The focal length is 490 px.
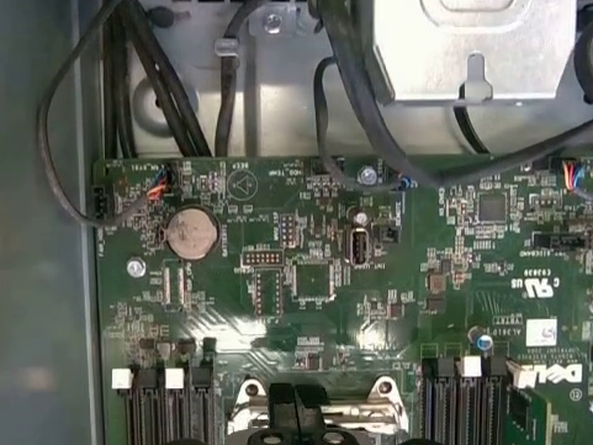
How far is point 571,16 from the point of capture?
0.391 ft

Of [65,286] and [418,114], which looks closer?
[65,286]

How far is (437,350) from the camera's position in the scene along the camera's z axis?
21.2 centimetres

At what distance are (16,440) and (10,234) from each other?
0.060 metres

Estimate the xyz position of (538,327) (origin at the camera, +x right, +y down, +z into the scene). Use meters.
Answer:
(0.103, 0.045, 0.214)

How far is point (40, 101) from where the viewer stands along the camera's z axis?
0.153 m

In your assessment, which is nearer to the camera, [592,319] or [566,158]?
[566,158]

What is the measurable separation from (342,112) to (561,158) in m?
0.088

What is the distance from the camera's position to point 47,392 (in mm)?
156

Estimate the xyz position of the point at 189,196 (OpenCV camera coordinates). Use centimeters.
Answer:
(-4.4, -1.1, 19.8)

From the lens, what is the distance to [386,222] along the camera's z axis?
205mm

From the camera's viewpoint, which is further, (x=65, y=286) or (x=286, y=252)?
(x=286, y=252)

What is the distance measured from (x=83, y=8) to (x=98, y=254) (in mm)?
98

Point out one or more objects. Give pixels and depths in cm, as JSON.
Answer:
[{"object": "coin battery", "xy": [190, 232], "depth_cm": 19.4}]

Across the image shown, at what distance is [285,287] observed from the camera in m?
0.205

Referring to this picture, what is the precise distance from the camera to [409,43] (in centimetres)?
11.7

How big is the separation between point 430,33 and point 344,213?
9.7cm

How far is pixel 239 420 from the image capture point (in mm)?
202
